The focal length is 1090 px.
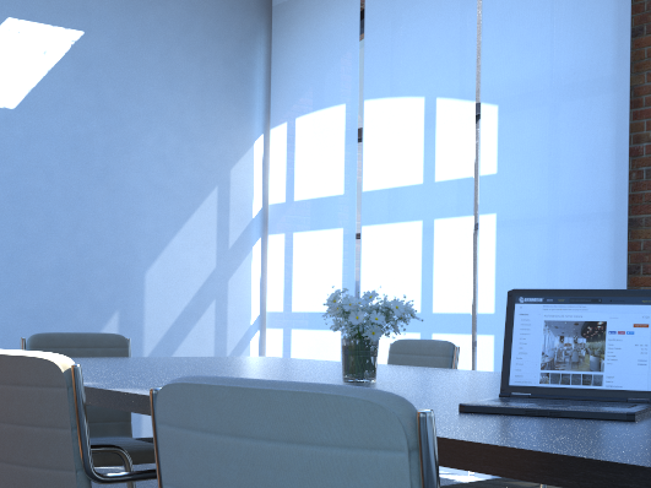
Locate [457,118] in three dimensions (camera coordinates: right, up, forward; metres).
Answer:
(0.86, 0.81, 7.05)

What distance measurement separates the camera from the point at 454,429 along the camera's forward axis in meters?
1.96

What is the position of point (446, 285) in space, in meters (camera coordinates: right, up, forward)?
(0.79, -0.27, 7.04)

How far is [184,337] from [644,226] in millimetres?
4042

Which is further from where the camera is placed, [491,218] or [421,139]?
[421,139]

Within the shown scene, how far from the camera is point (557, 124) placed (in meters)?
6.31

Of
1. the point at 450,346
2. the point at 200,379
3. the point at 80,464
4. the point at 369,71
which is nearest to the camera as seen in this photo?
the point at 200,379

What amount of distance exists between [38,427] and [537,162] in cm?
441

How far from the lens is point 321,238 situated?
8.28 metres

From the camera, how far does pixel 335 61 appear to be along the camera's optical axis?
826 centimetres

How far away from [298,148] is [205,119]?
0.78 metres

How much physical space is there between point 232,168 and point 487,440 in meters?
7.24

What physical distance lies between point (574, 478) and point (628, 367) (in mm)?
930

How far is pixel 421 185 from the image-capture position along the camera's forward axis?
733 cm

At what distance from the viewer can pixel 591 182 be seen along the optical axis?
6.06 meters

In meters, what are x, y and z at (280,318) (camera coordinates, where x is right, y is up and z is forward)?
(-0.36, -0.59, 8.71)

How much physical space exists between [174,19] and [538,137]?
3.47 meters

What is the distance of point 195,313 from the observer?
8.64m

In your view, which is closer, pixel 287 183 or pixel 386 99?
pixel 386 99

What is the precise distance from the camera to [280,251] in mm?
8766

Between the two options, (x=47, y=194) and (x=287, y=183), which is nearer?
(x=47, y=194)

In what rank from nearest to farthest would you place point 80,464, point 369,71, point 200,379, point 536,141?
1. point 200,379
2. point 80,464
3. point 536,141
4. point 369,71

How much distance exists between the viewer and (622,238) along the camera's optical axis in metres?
5.84
